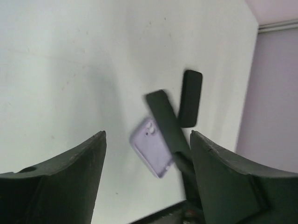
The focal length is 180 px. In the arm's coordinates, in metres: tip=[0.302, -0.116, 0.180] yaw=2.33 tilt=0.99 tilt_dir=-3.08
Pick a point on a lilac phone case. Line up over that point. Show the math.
Lilac phone case: pixel (150, 148)
Spot straight below the gripper: (66, 108)
Offset right in the image ≈ 0.173 m
Offset up in the image ≈ -0.114 m
Image right, in the arm's axes = (cos(yaw), sin(yaw)) = (cos(2.33), sin(2.33)) = (-0.688, 0.725)
Image up, in the arm's axes = (-sin(yaw), cos(yaw)) = (-0.725, -0.688)
Move = offset right × image right + offset up × image up = 0.173 × (-0.688, 0.725) + (-0.114) × (-0.725, -0.688) = (-0.036, 0.204) m
Goal = tip + move = (0.302, -0.116) + (-0.036, 0.204) = (0.266, 0.088) m
Distance to move = √((-0.036)² + 0.204²) = 0.207 m
Already lined up (within 0.02 m)? 0.207 ≥ 0.02, so no
